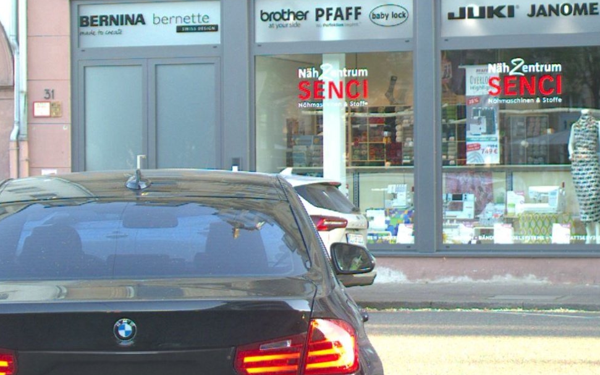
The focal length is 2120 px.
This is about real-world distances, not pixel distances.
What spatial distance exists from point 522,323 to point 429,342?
2.58 metres

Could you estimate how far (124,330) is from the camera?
6.81m

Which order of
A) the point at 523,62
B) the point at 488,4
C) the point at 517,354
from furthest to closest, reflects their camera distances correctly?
1. the point at 523,62
2. the point at 488,4
3. the point at 517,354

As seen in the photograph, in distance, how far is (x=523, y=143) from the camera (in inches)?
1121

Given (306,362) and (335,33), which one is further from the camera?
(335,33)

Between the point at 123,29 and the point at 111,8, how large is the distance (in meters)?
0.34

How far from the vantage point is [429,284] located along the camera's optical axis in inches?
983

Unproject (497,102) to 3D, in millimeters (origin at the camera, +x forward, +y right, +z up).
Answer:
(25815, 2410, 1038)

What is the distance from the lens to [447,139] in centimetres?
2532

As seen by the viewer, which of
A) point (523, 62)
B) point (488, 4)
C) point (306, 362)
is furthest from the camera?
point (523, 62)

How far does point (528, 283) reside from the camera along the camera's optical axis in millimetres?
24859

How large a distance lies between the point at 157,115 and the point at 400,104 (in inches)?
156

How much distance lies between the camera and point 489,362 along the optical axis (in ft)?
48.0

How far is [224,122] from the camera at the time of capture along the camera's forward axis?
1035 inches

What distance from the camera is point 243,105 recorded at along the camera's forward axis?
26260mm

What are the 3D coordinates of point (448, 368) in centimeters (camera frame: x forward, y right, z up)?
(1429, 101, -122)

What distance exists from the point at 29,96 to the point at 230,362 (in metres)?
20.6

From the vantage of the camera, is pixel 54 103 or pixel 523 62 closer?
pixel 54 103

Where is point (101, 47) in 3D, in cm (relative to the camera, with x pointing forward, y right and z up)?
(2682, -251, 177)

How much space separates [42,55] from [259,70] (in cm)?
295

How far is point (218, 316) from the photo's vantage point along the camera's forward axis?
684cm

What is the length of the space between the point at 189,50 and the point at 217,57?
0.38 meters

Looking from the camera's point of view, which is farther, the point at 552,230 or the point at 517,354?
the point at 552,230
